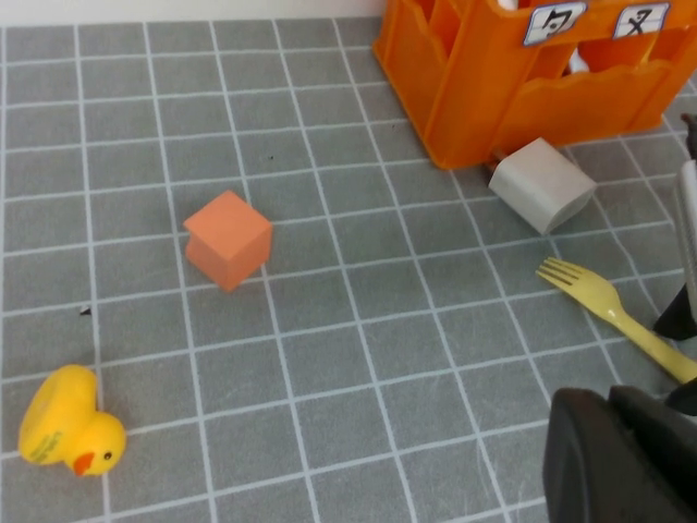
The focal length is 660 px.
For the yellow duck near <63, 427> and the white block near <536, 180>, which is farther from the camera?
the white block

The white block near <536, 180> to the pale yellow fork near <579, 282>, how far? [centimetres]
7.4 centimetres

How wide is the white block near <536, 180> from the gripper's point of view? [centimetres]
6.1 centimetres

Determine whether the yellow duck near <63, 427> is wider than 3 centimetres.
yes

